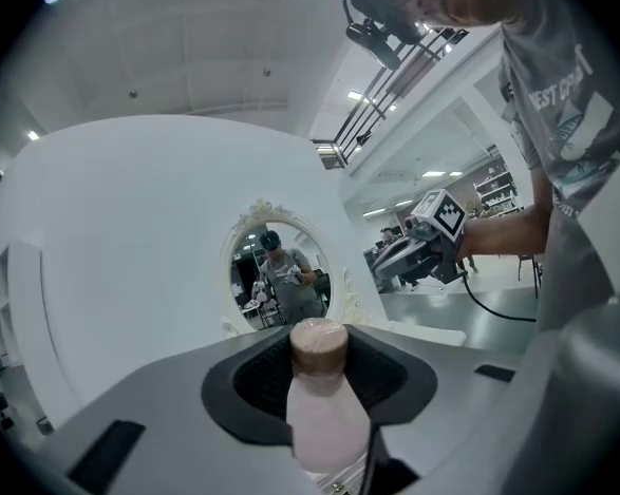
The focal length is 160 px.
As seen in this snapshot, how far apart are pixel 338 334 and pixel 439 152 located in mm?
4252

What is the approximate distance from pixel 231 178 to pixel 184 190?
231 mm

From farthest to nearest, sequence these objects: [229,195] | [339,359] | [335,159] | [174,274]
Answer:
[335,159]
[229,195]
[174,274]
[339,359]

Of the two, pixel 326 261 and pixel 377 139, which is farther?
pixel 377 139

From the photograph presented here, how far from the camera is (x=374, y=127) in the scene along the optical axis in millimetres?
2490

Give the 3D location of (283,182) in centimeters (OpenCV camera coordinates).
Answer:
(-13.9, -34.0, 79.0)

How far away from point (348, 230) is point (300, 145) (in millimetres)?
635

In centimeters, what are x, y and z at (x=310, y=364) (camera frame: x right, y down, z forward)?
(-0.1, 8.0, 9.4)

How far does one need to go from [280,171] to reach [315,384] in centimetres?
88.6

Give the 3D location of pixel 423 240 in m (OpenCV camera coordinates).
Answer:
(0.197, -0.013, 0.241)

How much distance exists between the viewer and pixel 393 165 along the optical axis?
284.6 cm

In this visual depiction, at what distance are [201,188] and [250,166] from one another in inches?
10.57

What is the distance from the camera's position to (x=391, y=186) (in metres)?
3.668

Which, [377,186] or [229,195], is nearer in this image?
[229,195]

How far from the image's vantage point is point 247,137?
0.803 m

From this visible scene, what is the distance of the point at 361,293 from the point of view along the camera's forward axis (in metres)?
0.795

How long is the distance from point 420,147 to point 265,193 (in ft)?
10.229

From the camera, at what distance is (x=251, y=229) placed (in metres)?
0.695

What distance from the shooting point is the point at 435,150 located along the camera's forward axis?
2.426 metres

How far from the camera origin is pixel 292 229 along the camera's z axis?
0.785 metres

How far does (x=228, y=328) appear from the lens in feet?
1.820

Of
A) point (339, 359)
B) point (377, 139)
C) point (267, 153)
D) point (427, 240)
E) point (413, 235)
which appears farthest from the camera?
point (377, 139)

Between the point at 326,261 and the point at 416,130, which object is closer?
the point at 326,261
